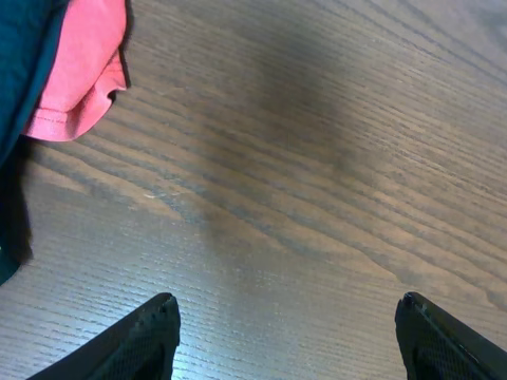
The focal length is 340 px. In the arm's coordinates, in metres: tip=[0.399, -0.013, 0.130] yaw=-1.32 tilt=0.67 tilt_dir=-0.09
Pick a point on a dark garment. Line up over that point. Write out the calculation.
Dark garment: at (4, 31)
Going straight down, the gripper lands at: (235, 275)
Error right in the image ≈ -0.126 m
Error up in the image ≈ 0.125 m
Image right, in the arm's axes = (cos(yaw), sin(yaw)) = (cos(-1.32), sin(-1.32)) = (0.248, -0.969)
Image up, in the arm's axes = (-sin(yaw), cos(yaw)) = (0.969, 0.248)
Move = error right · image right + error up · image up = -0.126 · (0.248, -0.969) + 0.125 · (0.969, 0.248) = (0.090, 0.153) m
Goal = tip + move = (0.399, -0.013) + (0.090, 0.153) = (0.489, 0.140) m
Distance to move = √(0.090² + 0.153²) = 0.178 m
Lined up to begin with (within 0.02 m)? 0.178 ≥ 0.02, so no
